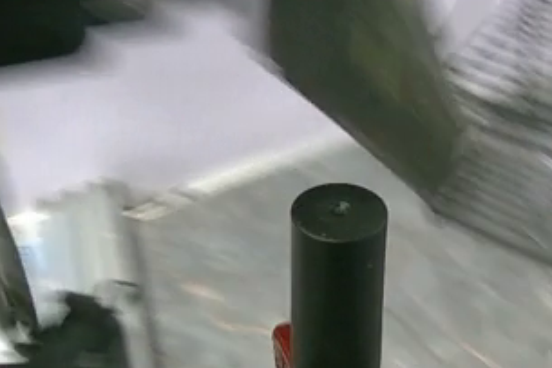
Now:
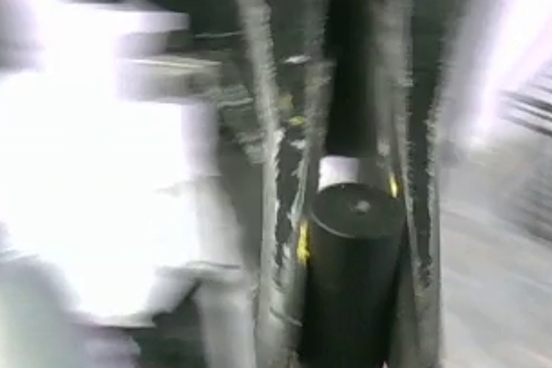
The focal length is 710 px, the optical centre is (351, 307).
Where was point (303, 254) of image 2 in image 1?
moved
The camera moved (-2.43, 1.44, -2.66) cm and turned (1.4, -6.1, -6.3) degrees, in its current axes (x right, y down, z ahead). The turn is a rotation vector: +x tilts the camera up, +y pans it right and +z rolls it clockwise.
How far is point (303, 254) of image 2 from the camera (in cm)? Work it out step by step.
In image 1: it moved, so can't triangulate
Depth ≈ 10.8 cm
